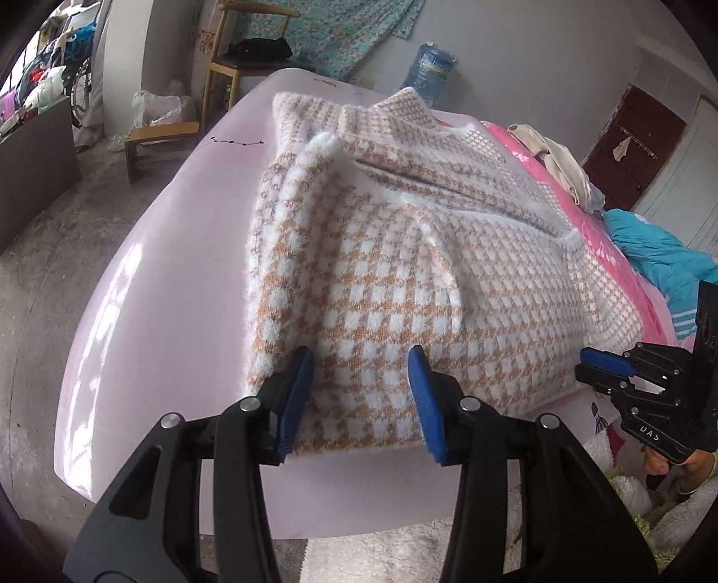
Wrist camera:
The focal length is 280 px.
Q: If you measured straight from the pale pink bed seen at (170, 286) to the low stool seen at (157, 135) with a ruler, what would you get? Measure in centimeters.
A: About 96.2 cm apart.
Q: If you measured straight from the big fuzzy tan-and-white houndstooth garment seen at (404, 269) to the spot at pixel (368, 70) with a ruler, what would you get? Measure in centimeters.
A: About 187.8 cm apart.
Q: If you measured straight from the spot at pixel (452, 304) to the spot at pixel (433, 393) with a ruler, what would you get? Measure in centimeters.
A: About 6.6 cm apart.
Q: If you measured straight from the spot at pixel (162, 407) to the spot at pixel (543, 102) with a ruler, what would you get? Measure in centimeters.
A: About 271.6 cm apart.
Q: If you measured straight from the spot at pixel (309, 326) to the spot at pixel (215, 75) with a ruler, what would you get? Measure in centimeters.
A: About 143.7 cm apart.
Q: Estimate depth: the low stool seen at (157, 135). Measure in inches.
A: It's roughly 25.7 in from the lens.
